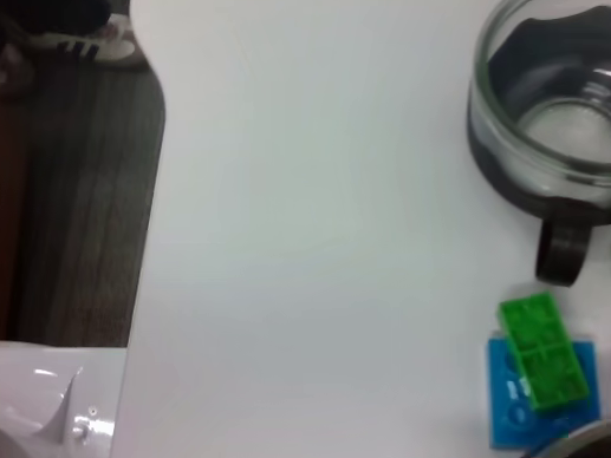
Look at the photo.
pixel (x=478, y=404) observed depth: 22.9 centimeters
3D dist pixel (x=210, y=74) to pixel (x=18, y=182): 100.4 centimeters
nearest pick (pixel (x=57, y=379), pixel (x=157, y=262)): pixel (x=157, y=262)
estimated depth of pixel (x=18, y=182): 119.6 centimeters
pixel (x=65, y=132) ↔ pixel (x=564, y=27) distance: 117.0 centimeters
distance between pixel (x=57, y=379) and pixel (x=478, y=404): 67.6 centimeters
